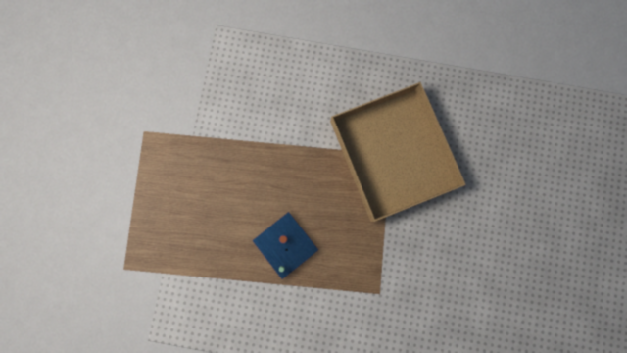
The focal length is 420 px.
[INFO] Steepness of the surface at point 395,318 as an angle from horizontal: 0 deg
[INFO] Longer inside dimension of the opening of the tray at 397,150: 22.7 centimeters
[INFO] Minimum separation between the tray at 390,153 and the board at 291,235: 12.5 centimeters
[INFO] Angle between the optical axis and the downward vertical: 7 deg
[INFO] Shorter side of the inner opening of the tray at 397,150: 19.6 centimeters
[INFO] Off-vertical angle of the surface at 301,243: 90 deg
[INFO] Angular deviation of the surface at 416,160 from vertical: 90 deg
